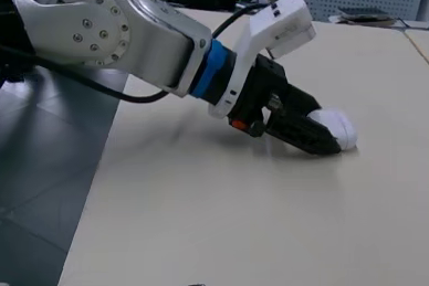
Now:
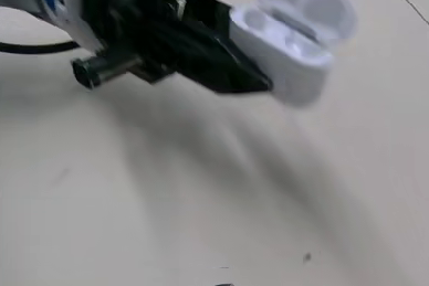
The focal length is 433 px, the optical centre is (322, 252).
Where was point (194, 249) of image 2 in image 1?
out of view
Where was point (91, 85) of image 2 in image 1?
moved
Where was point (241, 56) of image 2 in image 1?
moved
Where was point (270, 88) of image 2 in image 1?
moved
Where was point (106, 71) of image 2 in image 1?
moved
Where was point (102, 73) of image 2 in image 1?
moved
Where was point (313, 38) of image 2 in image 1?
moved
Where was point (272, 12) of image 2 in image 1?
moved
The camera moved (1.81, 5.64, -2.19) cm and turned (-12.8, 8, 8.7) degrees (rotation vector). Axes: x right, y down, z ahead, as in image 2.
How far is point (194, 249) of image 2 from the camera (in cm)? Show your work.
In image 1: out of view, so can't triangulate
Estimated depth ≈ 24.2 cm
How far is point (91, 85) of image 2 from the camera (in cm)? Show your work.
In image 1: it moved, so can't triangulate
Estimated depth ≈ 20.9 cm
